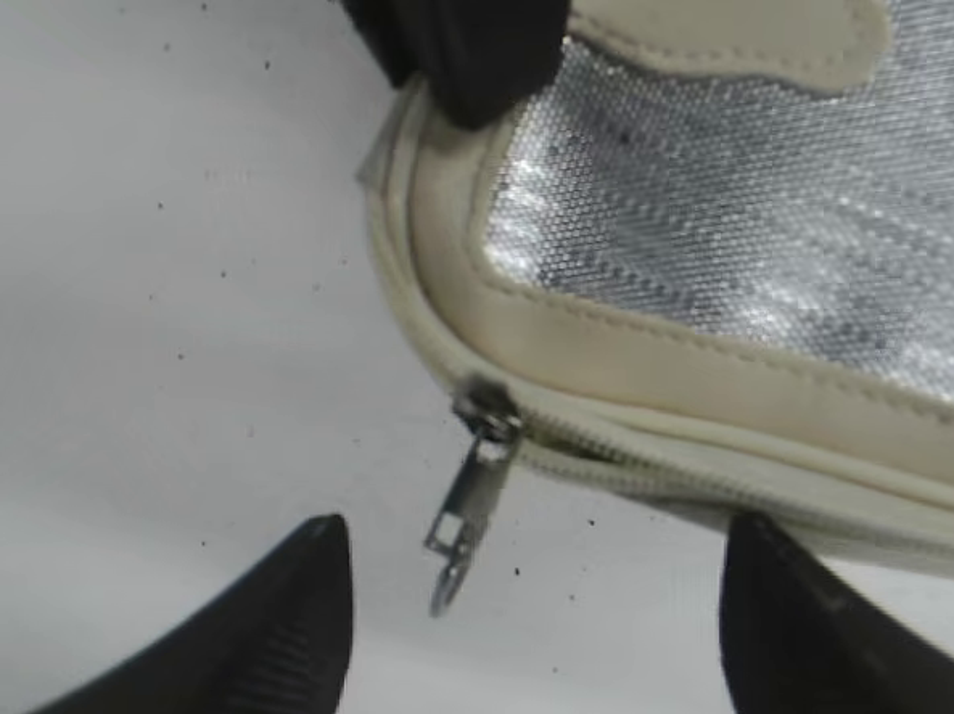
The single silver slider at pixel (486, 402) sits 1.0 inches from the gripper's fingertips.
